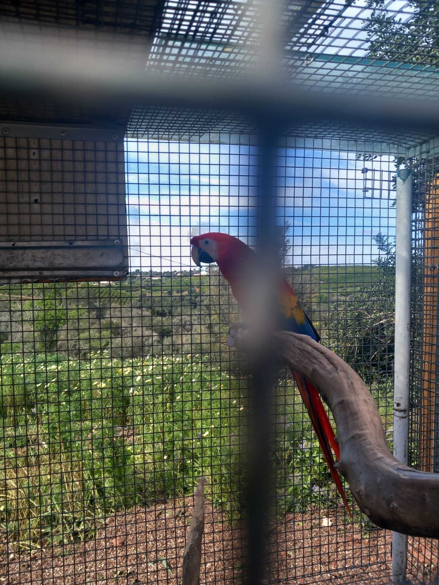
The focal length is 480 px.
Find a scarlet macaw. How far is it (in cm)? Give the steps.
Position in the image: (288, 320)
Opposite edges: (213, 231), (349, 512)
Span in pixels = √((349 - 213)² + (512 - 231)²) = 312 px
Physical span ≈ 79.0 cm
Distance = focal length × physical span / span in pixels = 480 × 79.0 / 312 = 121.5 cm
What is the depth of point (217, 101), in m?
0.484
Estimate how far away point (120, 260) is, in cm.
117.1
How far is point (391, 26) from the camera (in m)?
0.915
